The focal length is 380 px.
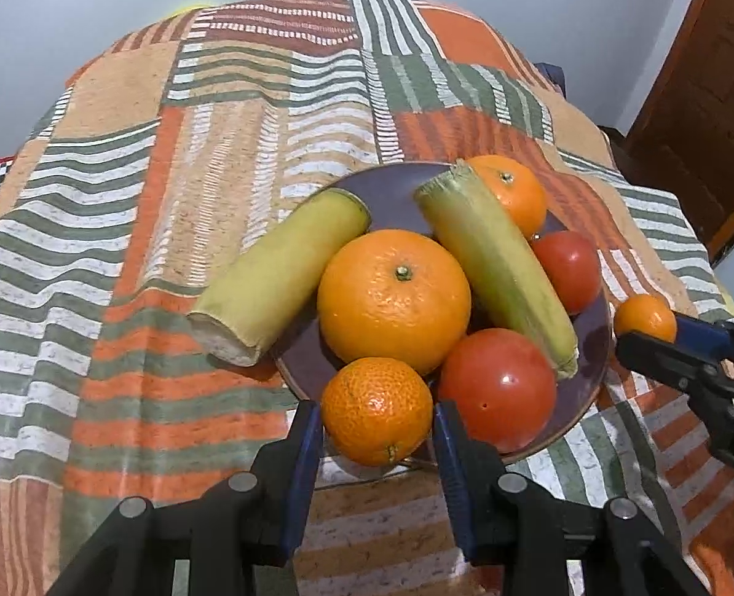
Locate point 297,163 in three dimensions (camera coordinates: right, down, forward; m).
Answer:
(-0.049, -0.095, 0.252)

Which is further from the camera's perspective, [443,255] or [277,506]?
[443,255]

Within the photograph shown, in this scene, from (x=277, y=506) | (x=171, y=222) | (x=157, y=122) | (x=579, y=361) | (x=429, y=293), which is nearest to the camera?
(x=277, y=506)

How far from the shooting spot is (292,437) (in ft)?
0.31

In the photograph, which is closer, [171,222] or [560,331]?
[560,331]

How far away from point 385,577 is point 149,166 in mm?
301

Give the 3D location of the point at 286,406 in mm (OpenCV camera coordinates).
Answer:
(-36, 48, 161)

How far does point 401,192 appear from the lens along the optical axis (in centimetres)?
23.0

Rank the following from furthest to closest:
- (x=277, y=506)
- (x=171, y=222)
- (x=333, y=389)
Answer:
(x=171, y=222) > (x=333, y=389) > (x=277, y=506)

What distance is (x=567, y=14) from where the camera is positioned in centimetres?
105.6

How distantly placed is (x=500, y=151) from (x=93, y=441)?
0.38 metres

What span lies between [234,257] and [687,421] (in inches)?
11.74

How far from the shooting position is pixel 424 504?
13.7cm

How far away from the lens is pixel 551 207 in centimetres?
25.6

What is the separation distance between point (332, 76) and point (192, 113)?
0.14 m

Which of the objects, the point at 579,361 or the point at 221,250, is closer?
the point at 579,361

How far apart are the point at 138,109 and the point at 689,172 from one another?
2.15 metres

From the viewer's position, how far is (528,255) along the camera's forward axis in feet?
0.53

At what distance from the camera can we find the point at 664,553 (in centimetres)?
4.2

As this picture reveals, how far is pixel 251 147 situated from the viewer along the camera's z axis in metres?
0.26

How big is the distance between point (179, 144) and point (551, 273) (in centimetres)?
27.6

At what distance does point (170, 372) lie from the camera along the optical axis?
0.16 meters

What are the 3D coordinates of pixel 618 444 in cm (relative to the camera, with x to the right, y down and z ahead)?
(12.7, 7.3, 15.0)
